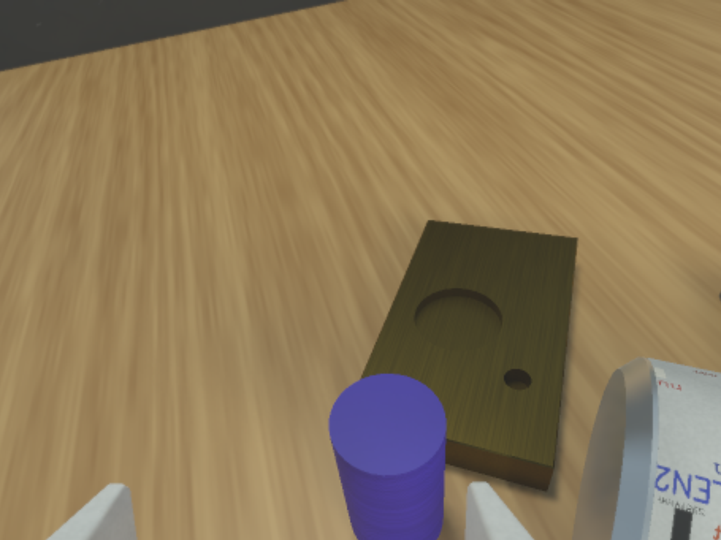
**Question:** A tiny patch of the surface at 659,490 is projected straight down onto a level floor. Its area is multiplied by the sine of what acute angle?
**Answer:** about 70 deg

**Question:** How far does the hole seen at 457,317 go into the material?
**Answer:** about 0.5 cm

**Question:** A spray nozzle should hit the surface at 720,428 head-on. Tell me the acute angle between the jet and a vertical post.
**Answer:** about 2 deg

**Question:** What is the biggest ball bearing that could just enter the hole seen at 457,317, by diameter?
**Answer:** about 3.4 cm

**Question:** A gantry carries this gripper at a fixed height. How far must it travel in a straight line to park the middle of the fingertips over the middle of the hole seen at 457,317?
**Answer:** about 11.5 cm

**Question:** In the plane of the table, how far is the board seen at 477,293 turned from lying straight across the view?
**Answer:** about 71 deg

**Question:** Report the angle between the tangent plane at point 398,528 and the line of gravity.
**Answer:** about 0 deg

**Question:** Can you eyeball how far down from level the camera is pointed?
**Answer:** about 41 deg

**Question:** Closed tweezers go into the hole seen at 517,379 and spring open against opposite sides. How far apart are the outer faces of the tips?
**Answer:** about 0.9 cm

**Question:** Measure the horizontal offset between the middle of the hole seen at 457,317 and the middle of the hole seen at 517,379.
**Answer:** about 3.5 cm

